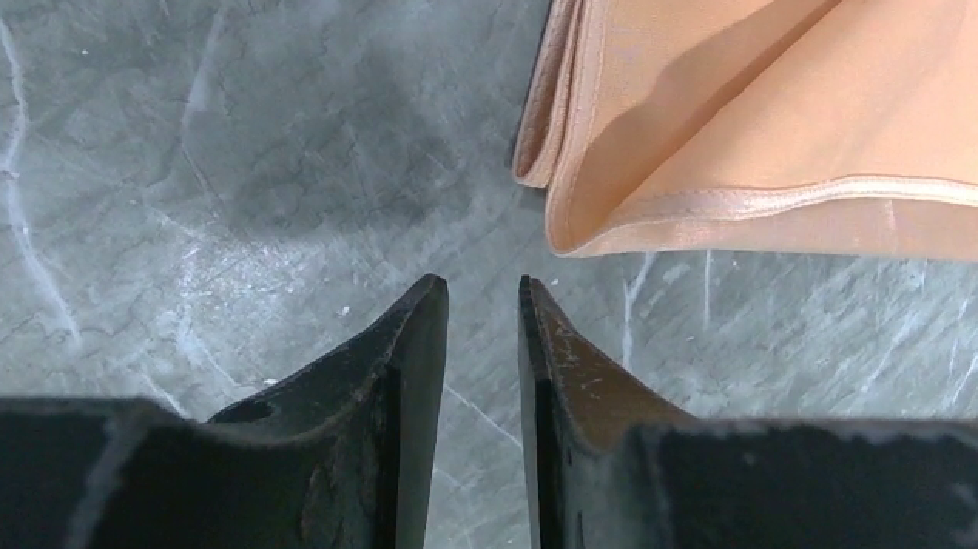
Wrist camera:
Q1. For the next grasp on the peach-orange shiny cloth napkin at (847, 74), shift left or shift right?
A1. right

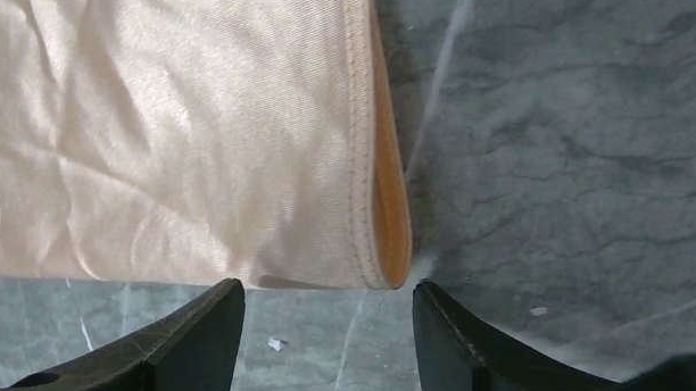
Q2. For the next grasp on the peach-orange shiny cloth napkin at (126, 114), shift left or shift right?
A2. left

